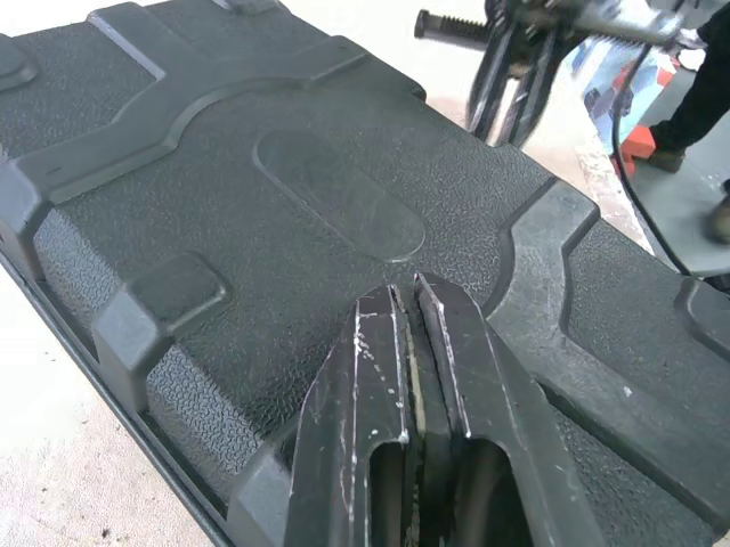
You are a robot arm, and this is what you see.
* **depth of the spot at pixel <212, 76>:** 6.5in
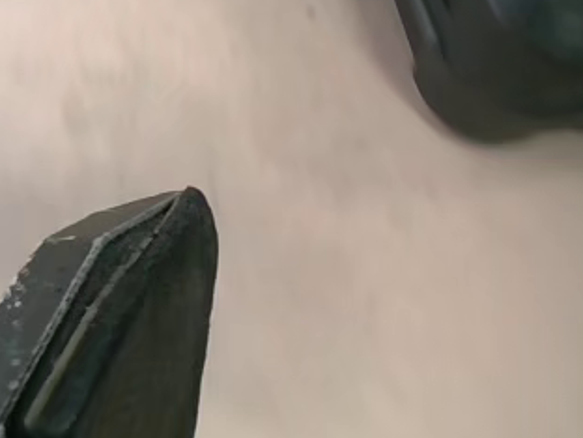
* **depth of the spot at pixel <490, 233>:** 8.3in
